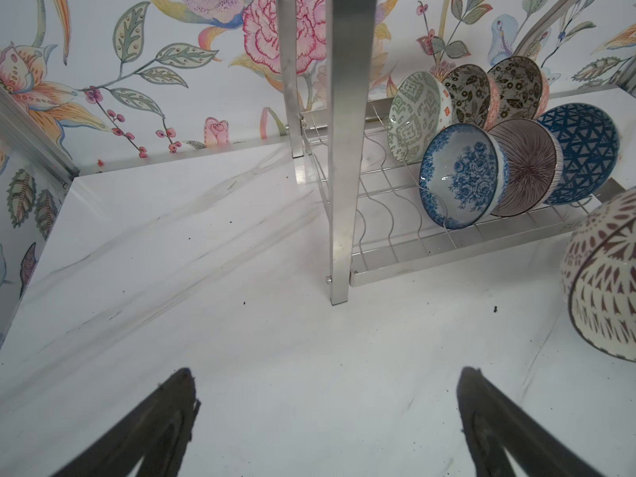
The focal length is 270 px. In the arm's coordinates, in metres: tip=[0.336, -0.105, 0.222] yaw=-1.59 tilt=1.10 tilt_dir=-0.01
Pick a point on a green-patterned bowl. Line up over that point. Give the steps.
Green-patterned bowl: at (415, 115)
Where the gripper would land: (328, 424)
Offset right in the picture ≈ 0.138 m
Offset up in the picture ≈ 0.364 m
Picture right, in the arm's axes = (cos(yaw), sin(yaw)) = (cos(-1.59), sin(-1.59)) = (-0.019, -1.000)
Picture up, in the arm's axes = (-sin(yaw), cos(yaw)) = (1.000, -0.019)
Move = offset right × picture right + offset up × picture up = 0.138 × (-0.019, -1.000) + 0.364 × (1.000, -0.019) = (0.361, -0.145) m
Target = tip + move = (0.336, -0.105) + (0.361, -0.145) = (0.697, -0.250) m
Length of the move = √(0.361² + (-0.145)²) = 0.389 m
Lined up before moving (within 0.02 m)? 0.389 ≥ 0.02, so no
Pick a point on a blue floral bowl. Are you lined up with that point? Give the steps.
Blue floral bowl: at (460, 177)
Where the gripper would land: (328, 424)
Offset right in the picture ≈ 0.184 m
Offset up in the picture ≈ 0.257 m
Picture right, in the arm's axes = (cos(yaw), sin(yaw)) = (cos(-1.59), sin(-1.59)) = (-0.019, -1.000)
Picture up, in the arm's axes = (-sin(yaw), cos(yaw)) = (1.000, -0.019)
Move = offset right × picture right + offset up × picture up = 0.184 × (-0.019, -1.000) + 0.257 × (1.000, -0.019) = (0.254, -0.189) m
Target = tip + move = (0.336, -0.105) + (0.254, -0.189) = (0.590, -0.294) m
Length of the move = √(0.254² + (-0.189)²) = 0.317 m
Lined up (within 0.02 m)? 0.317 ≥ 0.02, so no
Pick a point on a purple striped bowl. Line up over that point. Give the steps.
Purple striped bowl: at (527, 165)
Where the gripper would land: (328, 424)
Offset right in the picture ≈ 0.265 m
Offset up in the picture ≈ 0.257 m
Picture right, in the arm's axes = (cos(yaw), sin(yaw)) = (cos(-1.59), sin(-1.59)) = (-0.019, -1.000)
Picture up, in the arm's axes = (-sin(yaw), cos(yaw)) = (1.000, -0.019)
Move = offset right × picture right + offset up × picture up = 0.265 × (-0.019, -1.000) + 0.257 × (1.000, -0.019) = (0.252, -0.270) m
Target = tip + move = (0.336, -0.105) + (0.252, -0.270) = (0.588, -0.375) m
Length of the move = √(0.252² + (-0.270)²) = 0.369 m
Lined up before moving (within 0.02 m)? 0.369 ≥ 0.02, so no
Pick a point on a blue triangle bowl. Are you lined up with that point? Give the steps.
Blue triangle bowl: at (585, 152)
Where the gripper would land: (328, 424)
Offset right in the picture ≈ 0.307 m
Offset up in the picture ≈ 0.242 m
Picture right, in the arm's axes = (cos(yaw), sin(yaw)) = (cos(-1.59), sin(-1.59)) = (-0.019, -1.000)
Picture up, in the arm's axes = (-sin(yaw), cos(yaw)) = (1.000, -0.019)
Move = offset right × picture right + offset up × picture up = 0.307 × (-0.019, -1.000) + 0.242 × (1.000, -0.019) = (0.236, -0.312) m
Target = tip + move = (0.336, -0.105) + (0.236, -0.312) = (0.572, -0.417) m
Length of the move = √(0.236² + (-0.312)²) = 0.391 m
Lined up (within 0.02 m)? 0.391 ≥ 0.02, so no
